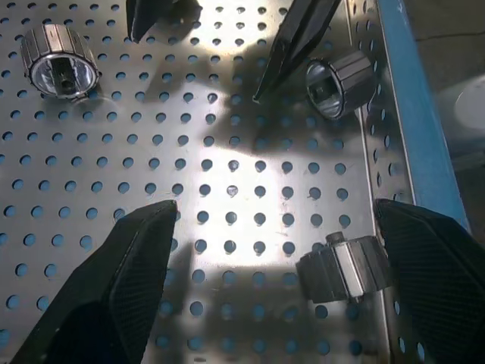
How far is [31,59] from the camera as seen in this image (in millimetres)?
152

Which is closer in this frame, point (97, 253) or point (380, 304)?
point (97, 253)

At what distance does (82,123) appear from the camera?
0.17 meters

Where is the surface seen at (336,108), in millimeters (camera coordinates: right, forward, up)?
(50, 163, 41)

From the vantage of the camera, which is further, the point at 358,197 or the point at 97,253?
the point at 358,197

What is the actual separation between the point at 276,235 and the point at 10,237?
13.8 centimetres

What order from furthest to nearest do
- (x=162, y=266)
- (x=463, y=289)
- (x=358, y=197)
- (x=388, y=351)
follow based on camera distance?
(x=358, y=197) > (x=388, y=351) > (x=162, y=266) > (x=463, y=289)

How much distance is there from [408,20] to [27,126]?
0.26 m

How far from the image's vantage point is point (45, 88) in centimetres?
16.7

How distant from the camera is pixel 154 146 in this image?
0.17m

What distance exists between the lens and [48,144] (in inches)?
6.71

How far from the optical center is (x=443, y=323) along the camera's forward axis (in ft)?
0.22

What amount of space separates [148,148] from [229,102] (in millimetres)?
55

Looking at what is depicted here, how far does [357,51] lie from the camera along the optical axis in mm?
151

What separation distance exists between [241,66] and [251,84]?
0.01 m

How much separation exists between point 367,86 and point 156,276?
133 millimetres

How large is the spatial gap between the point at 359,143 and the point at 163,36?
0.468 ft

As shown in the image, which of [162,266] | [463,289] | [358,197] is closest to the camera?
[463,289]

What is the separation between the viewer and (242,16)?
204 mm

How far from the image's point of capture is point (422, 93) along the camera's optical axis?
0.19 metres

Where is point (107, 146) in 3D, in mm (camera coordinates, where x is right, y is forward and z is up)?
(-79, 171, 21)

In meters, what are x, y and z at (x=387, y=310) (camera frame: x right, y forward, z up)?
(0.067, 0.140, -0.059)

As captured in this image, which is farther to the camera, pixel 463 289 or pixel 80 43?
pixel 80 43
